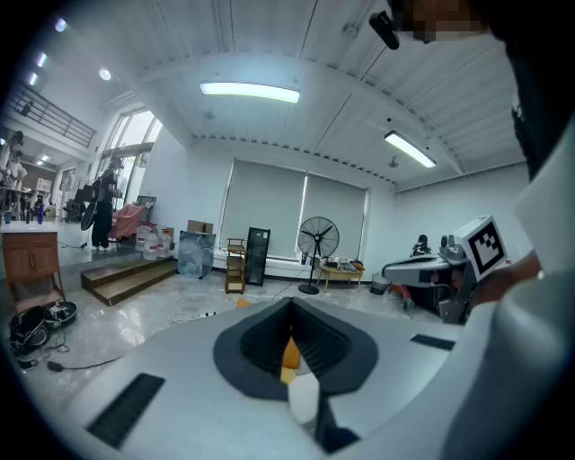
point (198, 314) depth (from camera) (m): 1.19
point (322, 212)/point (346, 290) closer to camera: point (346, 290)
lens-to-point (354, 248) distance (m): 3.34
